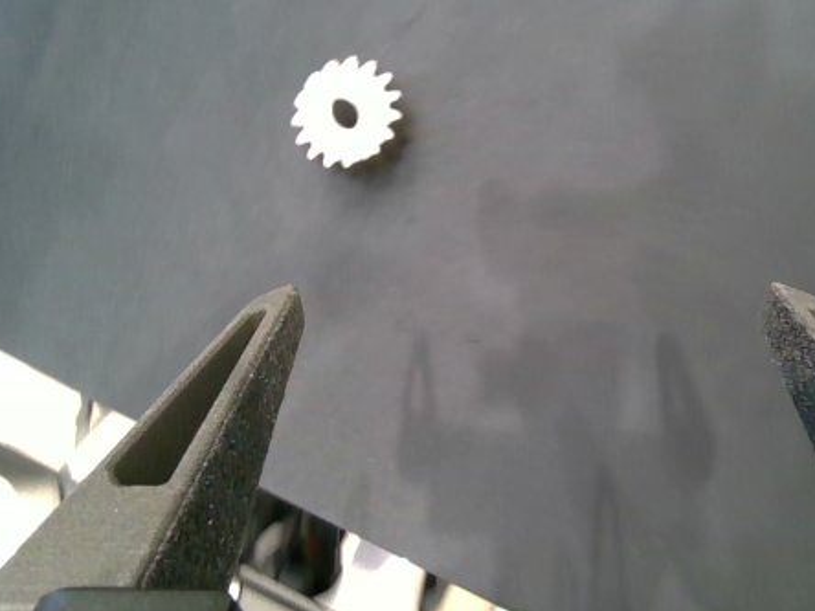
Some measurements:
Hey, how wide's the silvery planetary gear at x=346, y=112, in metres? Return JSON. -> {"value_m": 0.042}
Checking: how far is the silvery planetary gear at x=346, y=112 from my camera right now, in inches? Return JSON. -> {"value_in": 9.8}
